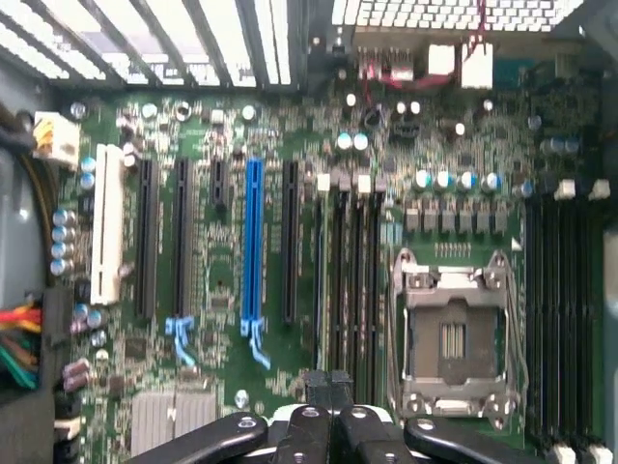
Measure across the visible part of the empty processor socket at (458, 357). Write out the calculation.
Physical span ≈ 8.6 cm
Opposite edges: (457, 267), (459, 416)
Apparent span = √((459 − 457)² + (416 − 267)²) = 149 px
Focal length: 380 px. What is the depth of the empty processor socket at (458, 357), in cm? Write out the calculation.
Distance = focal length × physical span / apparent span = 380 × 8.6 / 149 = 21.9 cm
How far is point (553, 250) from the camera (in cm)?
22.4
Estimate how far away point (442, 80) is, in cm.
20.7
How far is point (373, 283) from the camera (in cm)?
22.2
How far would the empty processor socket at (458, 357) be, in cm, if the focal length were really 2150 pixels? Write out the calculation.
Distance = focal length × physical span / apparent span = 2150 × 8.6 / 149 = 124.1 cm
